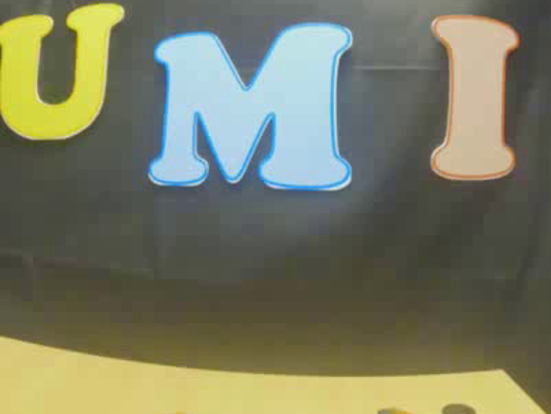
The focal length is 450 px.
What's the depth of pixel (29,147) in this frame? 0.759 metres or so.
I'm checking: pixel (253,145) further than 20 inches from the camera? yes
